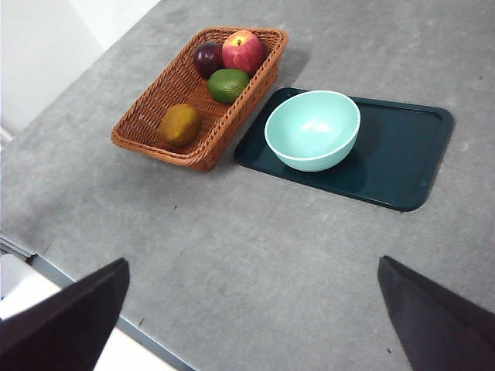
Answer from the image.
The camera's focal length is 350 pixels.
> If this photo were cut into a left photo and a right photo, which one, left or right, would the basket at [155, 100] mostly be missing from?
Right
> Would cropping away the right half of this picture keep the part of the basket at [155, 100] in view?
Yes
